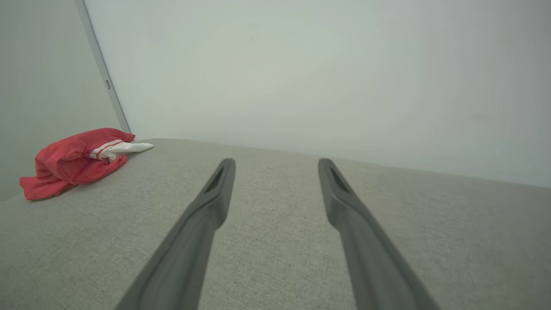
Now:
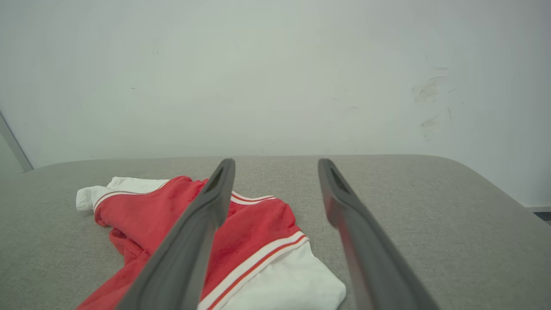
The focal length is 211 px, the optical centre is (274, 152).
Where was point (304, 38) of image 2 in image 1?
[433, 25]
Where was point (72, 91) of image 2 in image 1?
[173, 72]
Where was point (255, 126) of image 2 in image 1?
[346, 125]
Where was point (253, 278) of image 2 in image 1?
out of view
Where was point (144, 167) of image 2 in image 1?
[233, 156]
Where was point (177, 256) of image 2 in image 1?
on the gripper
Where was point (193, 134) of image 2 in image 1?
[277, 126]
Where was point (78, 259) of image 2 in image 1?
hidden
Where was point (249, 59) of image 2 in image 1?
[356, 47]
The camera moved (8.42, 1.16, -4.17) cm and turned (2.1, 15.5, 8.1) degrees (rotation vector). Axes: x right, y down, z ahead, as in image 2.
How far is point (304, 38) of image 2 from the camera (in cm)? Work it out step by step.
In image 1: (433, 25)
Lens distortion: too large to triangulate
Depth ~ 52.8 cm
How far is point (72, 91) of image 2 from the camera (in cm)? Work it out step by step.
In image 1: (173, 72)
Lens distortion: too large to triangulate
Depth ~ 65.2 cm
